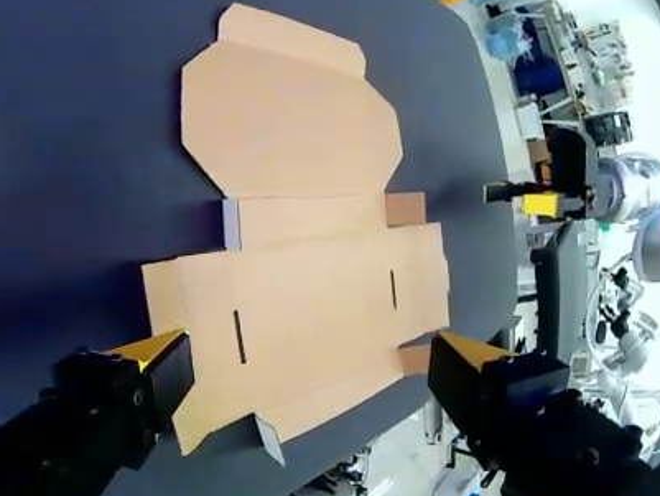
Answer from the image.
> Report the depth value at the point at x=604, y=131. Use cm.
The point at x=604, y=131 sits about 295.4 centimeters away.
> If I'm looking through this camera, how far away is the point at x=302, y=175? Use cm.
Approximately 30.4 centimeters.
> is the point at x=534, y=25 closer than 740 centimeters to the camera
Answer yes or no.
Yes.
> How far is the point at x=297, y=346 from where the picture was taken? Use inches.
11.6 inches, roughly.
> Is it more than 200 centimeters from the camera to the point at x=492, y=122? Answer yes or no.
No.
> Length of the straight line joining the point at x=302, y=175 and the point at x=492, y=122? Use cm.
roughly 55.9 centimeters
